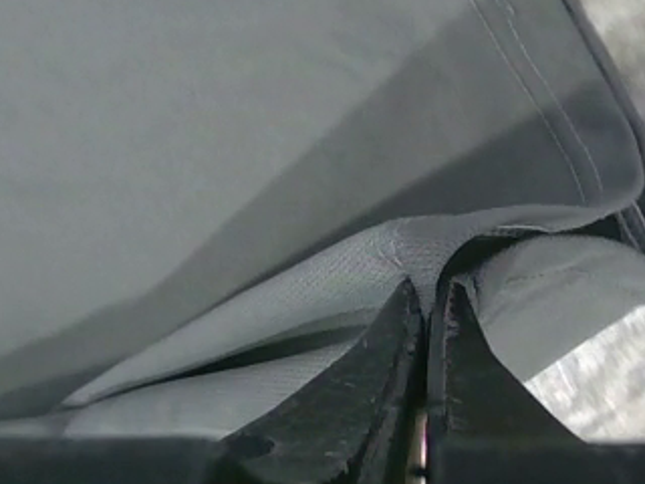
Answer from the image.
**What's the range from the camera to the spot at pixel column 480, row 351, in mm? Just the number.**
105

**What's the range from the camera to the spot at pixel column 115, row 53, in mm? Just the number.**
262

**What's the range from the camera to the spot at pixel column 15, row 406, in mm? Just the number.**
353

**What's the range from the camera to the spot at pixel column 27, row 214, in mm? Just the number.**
305

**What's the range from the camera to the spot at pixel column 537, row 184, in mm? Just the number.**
219

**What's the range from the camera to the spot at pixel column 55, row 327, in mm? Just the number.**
323

